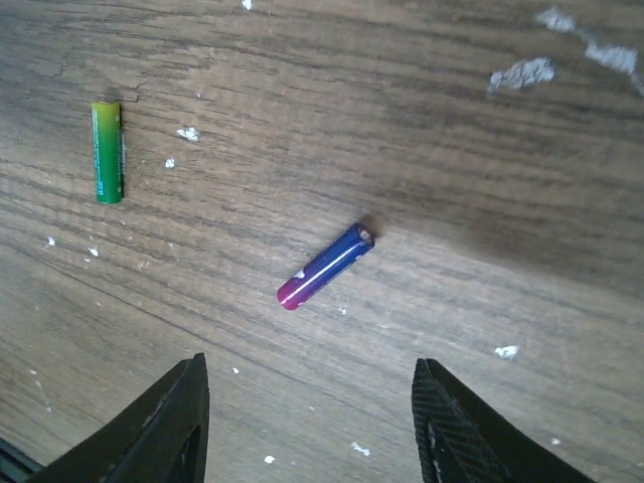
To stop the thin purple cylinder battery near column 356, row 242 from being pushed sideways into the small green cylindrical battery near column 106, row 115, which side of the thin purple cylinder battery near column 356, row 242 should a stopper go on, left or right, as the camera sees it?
Left
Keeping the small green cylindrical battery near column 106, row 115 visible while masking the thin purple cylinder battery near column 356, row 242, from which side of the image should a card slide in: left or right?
Right
